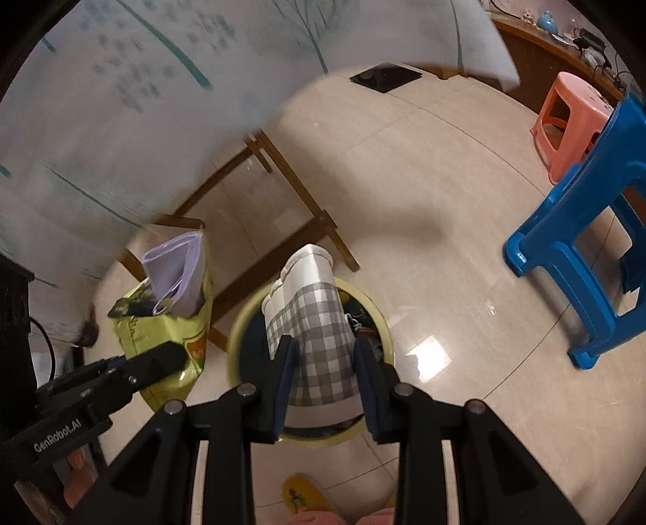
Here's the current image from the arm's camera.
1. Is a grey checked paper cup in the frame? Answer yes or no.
Yes
